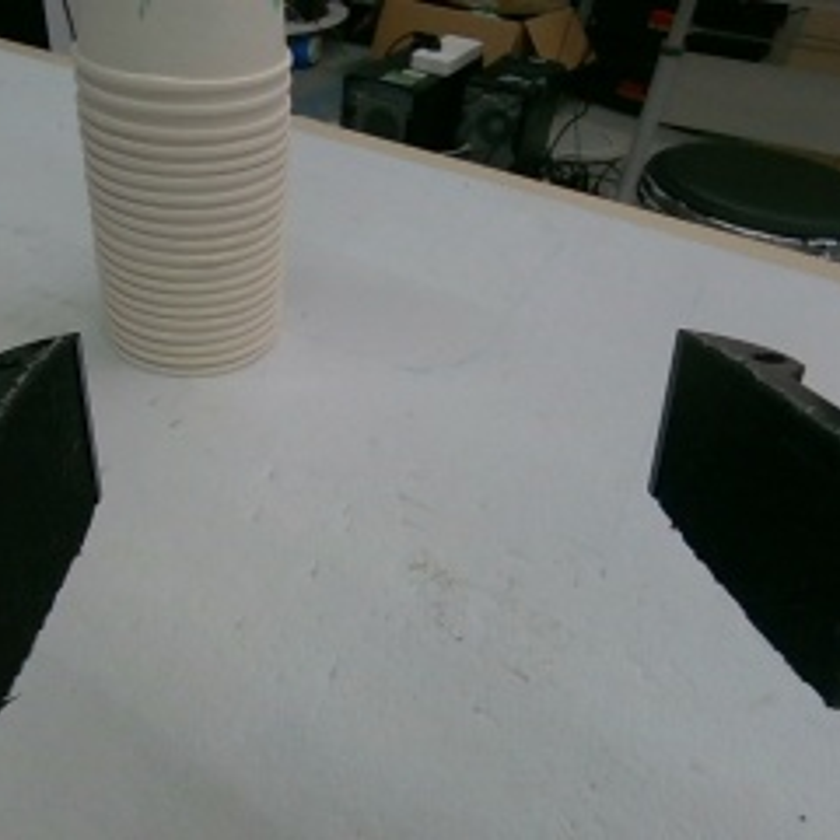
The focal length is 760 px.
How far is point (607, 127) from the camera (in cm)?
247.6
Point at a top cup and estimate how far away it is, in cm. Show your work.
Position in the image: (183, 40)
Edge pixels: (78, 40), (281, 40)
Size in pixels = 281 − 78 = 203 px
Real size ≈ 6.2 cm
Depth = focal length × real size ÷ size in pixels = 760 × 6.2 ÷ 203 = 23.2 cm
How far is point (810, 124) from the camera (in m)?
1.572
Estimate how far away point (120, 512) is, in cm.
23.6
